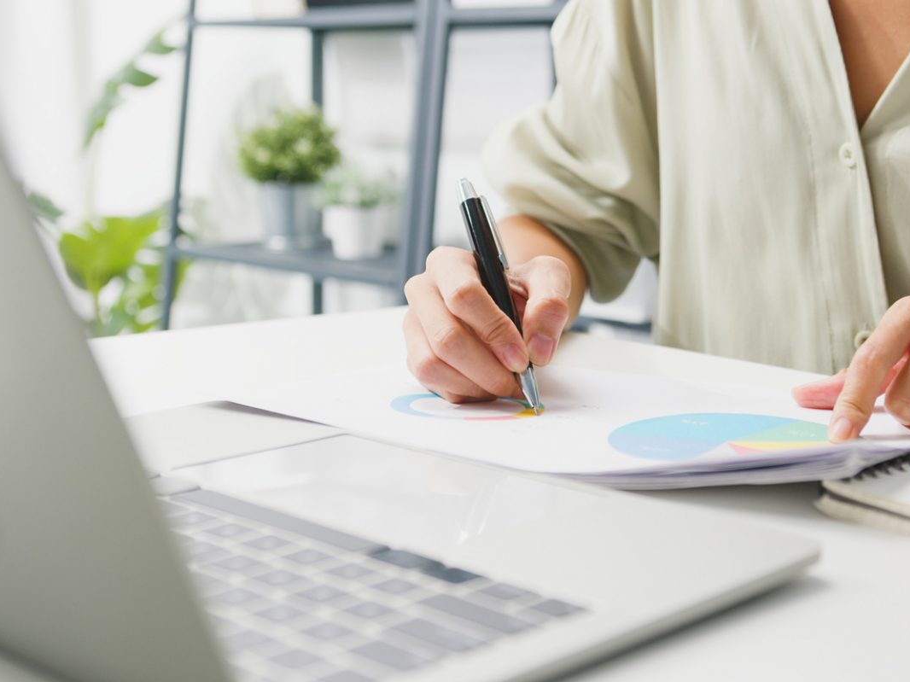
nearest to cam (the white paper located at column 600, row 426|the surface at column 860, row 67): the white paper located at column 600, row 426
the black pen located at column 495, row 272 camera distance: 805 mm
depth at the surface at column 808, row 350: 1038 mm
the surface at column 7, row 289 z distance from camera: 351 mm
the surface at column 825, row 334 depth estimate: 1022 mm
